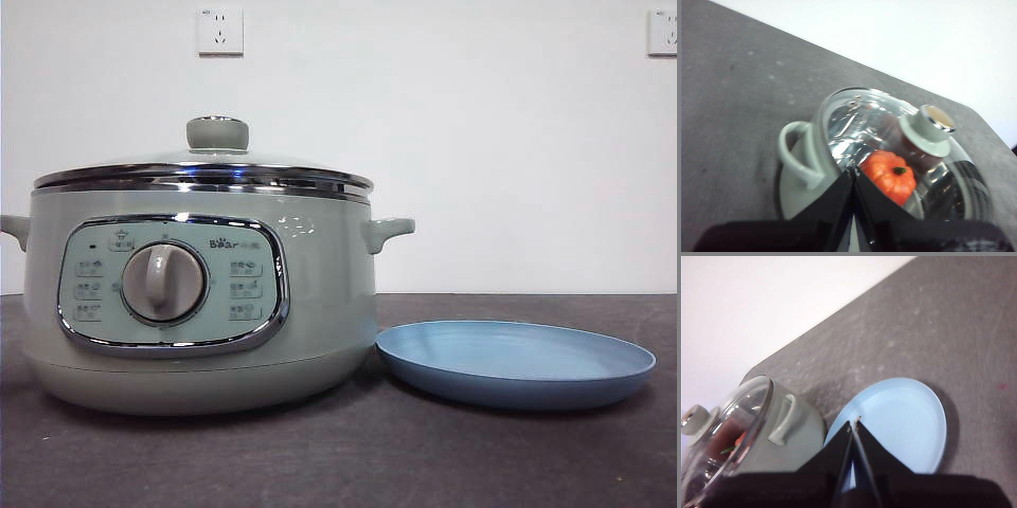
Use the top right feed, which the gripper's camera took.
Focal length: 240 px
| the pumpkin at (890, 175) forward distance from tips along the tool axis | 15.0cm |
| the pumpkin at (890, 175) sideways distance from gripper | right by 4.9cm |
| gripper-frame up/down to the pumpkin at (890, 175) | down by 9.5cm |
